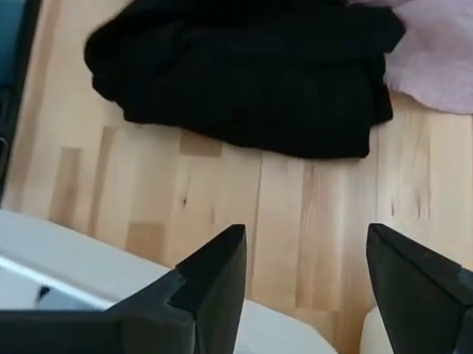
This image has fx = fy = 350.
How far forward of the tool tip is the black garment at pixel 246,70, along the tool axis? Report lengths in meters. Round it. ~0.23m
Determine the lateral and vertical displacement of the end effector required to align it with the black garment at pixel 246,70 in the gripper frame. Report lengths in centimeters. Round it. 3cm left and 4cm up
